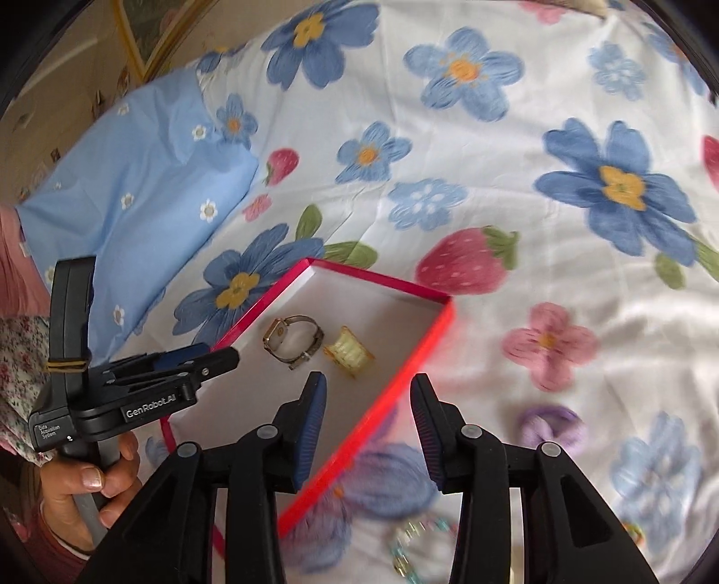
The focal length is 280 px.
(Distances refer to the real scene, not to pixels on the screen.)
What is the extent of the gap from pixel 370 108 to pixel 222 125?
1.534ft

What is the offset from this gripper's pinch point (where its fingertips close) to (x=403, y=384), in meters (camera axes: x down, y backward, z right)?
(0.022, -0.075, 0.028)

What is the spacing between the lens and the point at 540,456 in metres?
0.061

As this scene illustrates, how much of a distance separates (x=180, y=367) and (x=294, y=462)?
0.418 feet

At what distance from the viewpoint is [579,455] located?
124mm

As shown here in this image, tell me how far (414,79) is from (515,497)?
0.525 m

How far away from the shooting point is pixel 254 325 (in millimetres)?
327

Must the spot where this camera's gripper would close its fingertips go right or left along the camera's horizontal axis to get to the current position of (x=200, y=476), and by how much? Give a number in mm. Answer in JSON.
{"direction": "left", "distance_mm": 48}

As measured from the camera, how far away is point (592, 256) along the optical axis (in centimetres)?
21.2

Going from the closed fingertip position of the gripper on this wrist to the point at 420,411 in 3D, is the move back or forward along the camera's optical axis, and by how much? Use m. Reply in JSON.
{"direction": "back", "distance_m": 0.031}

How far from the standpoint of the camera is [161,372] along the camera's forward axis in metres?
0.136

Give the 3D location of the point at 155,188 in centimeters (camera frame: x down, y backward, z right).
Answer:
(-31.9, -53.2, -56.0)

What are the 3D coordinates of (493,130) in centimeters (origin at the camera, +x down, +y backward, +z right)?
(-27.5, -33.1, 19.9)

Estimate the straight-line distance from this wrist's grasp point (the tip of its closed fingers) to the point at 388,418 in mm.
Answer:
89

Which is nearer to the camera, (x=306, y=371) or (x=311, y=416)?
(x=311, y=416)

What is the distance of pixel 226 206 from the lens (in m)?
0.571

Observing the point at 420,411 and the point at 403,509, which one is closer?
the point at 420,411

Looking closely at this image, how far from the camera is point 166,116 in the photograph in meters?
0.498

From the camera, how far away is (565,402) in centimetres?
15.5

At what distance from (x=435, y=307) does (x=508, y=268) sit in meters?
0.089

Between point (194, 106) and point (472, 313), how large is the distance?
88.6 centimetres

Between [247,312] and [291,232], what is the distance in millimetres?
188

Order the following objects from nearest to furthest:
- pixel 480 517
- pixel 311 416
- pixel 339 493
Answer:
pixel 480 517 → pixel 311 416 → pixel 339 493

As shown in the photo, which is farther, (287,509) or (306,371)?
(306,371)

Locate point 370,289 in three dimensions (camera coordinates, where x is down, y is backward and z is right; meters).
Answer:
(-0.021, -0.303, 0.007)

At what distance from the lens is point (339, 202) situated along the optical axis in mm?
434

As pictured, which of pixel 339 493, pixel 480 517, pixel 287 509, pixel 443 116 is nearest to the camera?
pixel 480 517
